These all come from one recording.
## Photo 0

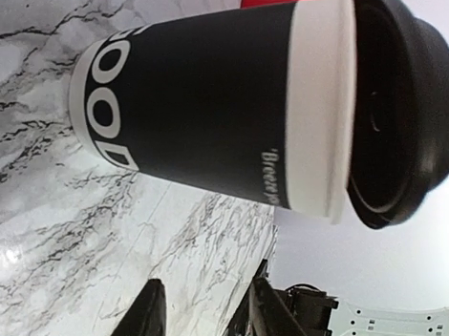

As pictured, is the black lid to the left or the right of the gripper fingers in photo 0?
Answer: right
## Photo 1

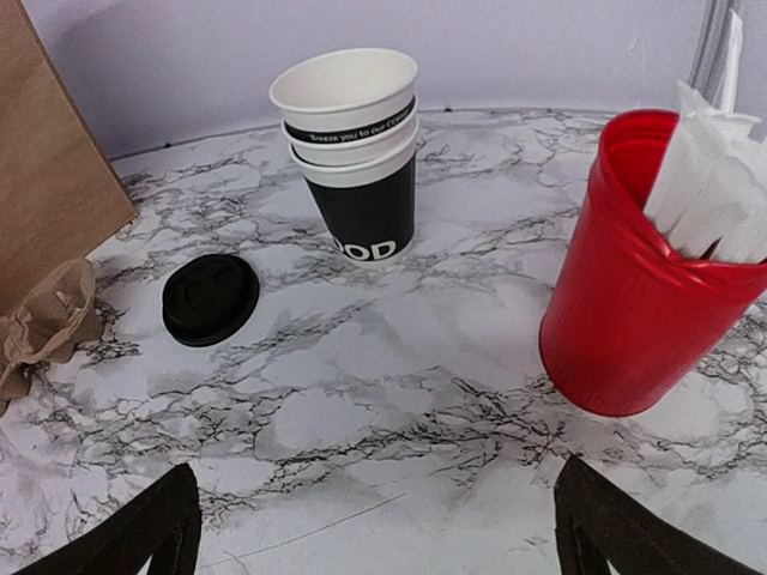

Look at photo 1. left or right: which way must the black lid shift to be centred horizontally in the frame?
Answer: right
